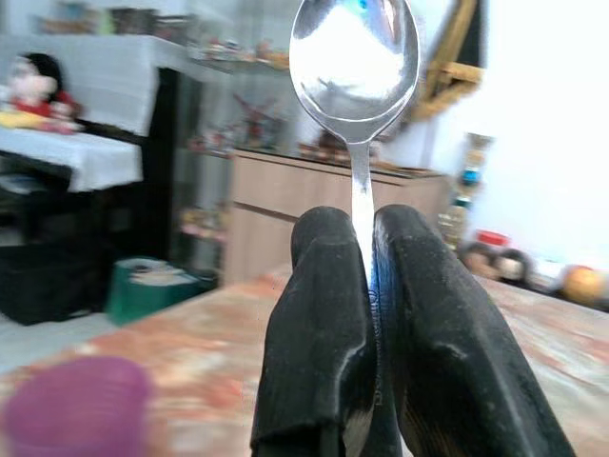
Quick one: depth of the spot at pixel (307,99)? 11.9 cm.
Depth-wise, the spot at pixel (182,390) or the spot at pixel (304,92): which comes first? The spot at pixel (304,92).
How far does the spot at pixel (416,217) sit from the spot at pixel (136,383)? 21.6 cm.
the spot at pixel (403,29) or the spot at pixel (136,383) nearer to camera The spot at pixel (403,29).
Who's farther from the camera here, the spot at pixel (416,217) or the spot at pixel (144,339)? The spot at pixel (144,339).
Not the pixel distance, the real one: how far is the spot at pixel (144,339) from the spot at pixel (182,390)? 10.0 cm.
